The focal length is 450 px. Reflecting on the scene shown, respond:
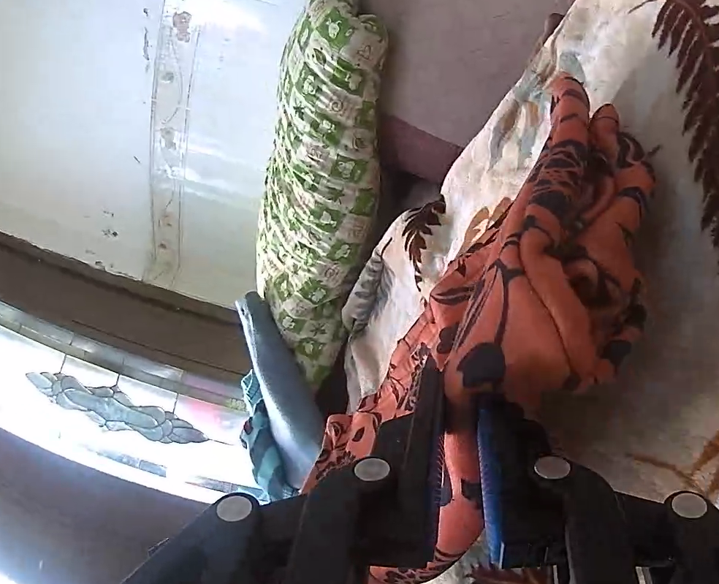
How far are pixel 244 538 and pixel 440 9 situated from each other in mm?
515

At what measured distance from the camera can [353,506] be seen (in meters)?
0.074

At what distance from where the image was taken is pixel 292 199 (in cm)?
60.6

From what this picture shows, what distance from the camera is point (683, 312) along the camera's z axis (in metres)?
0.175

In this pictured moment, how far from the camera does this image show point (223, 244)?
4.114 feet

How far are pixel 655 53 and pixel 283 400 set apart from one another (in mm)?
664

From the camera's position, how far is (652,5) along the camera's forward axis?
220 millimetres

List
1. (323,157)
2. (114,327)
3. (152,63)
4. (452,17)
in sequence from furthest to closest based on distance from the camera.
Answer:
(114,327) > (152,63) > (323,157) > (452,17)

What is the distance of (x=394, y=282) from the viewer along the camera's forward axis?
59.9cm

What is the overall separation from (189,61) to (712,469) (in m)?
1.021

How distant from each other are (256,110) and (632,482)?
94.6cm

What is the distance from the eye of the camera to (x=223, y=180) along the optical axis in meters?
1.078

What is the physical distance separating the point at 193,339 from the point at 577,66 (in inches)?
48.95

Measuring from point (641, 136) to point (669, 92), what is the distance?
3.5cm

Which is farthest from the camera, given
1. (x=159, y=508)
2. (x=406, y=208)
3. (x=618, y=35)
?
(x=159, y=508)

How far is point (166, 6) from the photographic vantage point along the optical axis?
2.350 feet

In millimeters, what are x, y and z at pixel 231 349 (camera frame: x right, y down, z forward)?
(-392, 172, 1321)

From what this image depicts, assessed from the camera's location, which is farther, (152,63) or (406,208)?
(152,63)

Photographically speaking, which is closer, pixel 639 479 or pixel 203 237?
pixel 639 479

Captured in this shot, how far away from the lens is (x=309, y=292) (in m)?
0.661

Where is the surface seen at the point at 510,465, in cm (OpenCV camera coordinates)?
(3.0, 3.7, 8.6)

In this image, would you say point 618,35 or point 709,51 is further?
point 618,35

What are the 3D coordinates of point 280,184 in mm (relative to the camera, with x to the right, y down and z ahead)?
(-116, -150, 628)
